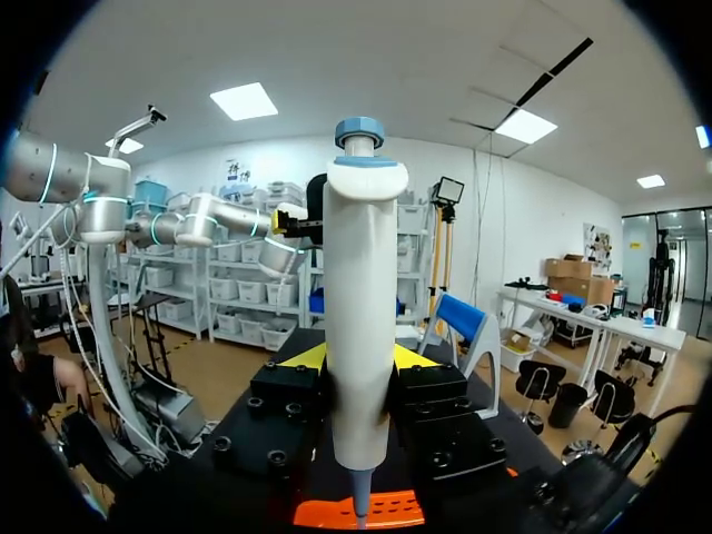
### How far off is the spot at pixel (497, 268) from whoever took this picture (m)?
2.756 m

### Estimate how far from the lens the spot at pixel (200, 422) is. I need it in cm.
84.8 cm

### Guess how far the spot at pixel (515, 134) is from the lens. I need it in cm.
202.4 cm

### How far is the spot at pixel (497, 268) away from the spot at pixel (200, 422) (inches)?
134.9 in

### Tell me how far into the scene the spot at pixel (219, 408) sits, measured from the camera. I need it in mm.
1186 mm

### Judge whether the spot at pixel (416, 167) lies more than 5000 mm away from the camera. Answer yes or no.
no

